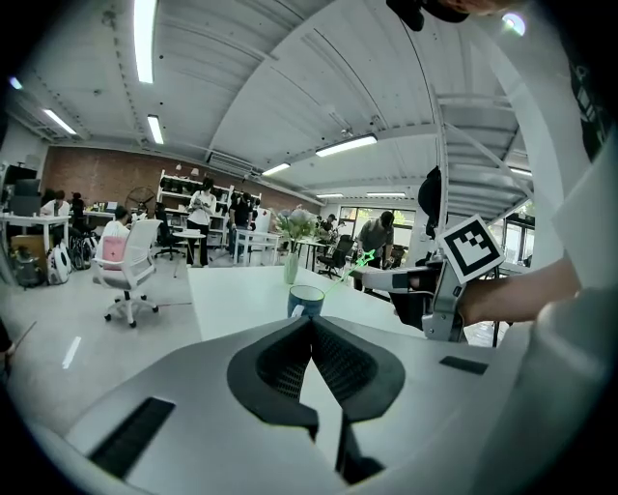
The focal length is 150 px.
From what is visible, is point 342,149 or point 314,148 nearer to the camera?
point 342,149

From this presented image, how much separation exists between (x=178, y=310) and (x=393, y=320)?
2001mm

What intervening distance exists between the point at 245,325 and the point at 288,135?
3.851 m

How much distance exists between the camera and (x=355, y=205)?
206.30 inches

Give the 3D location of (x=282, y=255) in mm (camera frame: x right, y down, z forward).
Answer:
(-884, 298, 4808)

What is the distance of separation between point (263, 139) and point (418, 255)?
6.155 meters

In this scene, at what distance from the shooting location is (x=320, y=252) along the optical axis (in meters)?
4.201

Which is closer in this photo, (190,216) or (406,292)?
(406,292)

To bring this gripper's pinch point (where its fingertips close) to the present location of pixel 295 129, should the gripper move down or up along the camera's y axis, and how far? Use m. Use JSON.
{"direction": "up", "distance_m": 2.603}

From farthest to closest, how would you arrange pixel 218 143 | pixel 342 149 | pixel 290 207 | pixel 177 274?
1. pixel 290 207
2. pixel 218 143
3. pixel 342 149
4. pixel 177 274

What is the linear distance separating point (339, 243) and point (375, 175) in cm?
262.0

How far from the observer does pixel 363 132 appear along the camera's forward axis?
2.395 m

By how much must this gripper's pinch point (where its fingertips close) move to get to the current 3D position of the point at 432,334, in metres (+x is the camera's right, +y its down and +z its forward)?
(0.156, 0.064, 0.032)

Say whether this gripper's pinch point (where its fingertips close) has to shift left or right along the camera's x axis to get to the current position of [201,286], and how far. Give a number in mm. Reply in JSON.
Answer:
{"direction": "left", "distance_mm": 371}

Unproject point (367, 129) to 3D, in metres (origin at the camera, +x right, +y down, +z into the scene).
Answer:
(1.129, -2.277, 2.257)

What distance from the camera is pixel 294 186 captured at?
5.860 m

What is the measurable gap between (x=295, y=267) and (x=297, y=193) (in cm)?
542.9

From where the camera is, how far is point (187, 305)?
4.607 ft

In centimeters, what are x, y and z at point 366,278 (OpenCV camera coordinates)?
(10.2, 5.7, 24.5)

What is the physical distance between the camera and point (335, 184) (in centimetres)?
524.8

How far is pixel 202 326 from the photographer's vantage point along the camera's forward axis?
0.832ft

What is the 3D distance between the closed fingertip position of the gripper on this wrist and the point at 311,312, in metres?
0.191

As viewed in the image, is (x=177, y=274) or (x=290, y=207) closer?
(x=177, y=274)

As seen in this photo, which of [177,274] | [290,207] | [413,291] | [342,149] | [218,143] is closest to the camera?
[413,291]

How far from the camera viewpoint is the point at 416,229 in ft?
15.221

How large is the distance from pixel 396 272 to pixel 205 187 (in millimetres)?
3173

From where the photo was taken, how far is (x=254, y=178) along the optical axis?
4.910 m
